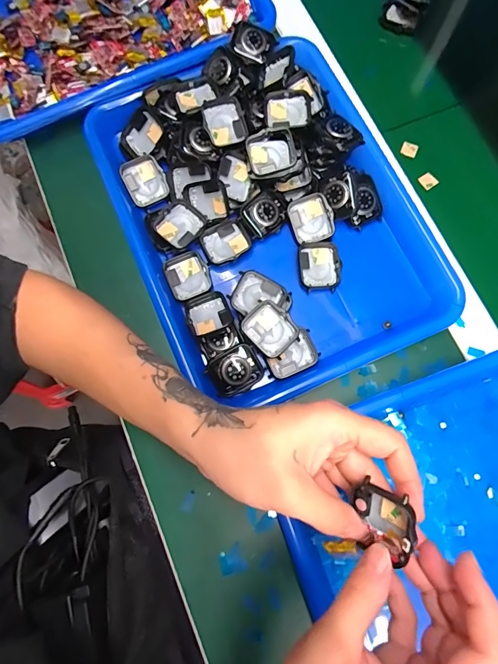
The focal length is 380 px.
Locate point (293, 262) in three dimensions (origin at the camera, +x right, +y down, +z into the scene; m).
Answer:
(0.041, -0.064, 0.354)

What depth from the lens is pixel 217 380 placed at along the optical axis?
0.326 metres

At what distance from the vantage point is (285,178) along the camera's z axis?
35.7 cm

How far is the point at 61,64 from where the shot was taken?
0.391 meters

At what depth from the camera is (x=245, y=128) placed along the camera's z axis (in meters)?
0.365

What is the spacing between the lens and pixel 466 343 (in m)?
0.347

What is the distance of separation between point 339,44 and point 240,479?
895mm

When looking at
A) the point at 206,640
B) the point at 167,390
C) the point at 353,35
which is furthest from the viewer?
the point at 353,35

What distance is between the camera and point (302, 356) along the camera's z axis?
33.9cm

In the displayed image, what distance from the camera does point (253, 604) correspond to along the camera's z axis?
30.1 centimetres

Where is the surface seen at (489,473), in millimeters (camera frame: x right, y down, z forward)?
(197, 116, 314)

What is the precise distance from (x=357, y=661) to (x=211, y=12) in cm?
54.5

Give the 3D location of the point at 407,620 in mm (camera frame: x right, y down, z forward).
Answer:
(96, 174, 231)

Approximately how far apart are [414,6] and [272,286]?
368 mm

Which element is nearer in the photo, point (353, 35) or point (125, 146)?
point (125, 146)

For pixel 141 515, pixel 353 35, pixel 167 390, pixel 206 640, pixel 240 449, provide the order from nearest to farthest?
pixel 240 449 < pixel 167 390 < pixel 206 640 < pixel 141 515 < pixel 353 35

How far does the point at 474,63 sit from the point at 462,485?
1.197 meters

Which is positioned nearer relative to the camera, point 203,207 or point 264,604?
point 264,604

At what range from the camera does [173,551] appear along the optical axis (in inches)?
12.44

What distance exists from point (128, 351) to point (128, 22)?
14.64 inches

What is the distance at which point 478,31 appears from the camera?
97.3 centimetres

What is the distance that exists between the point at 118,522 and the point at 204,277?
27.0 centimetres
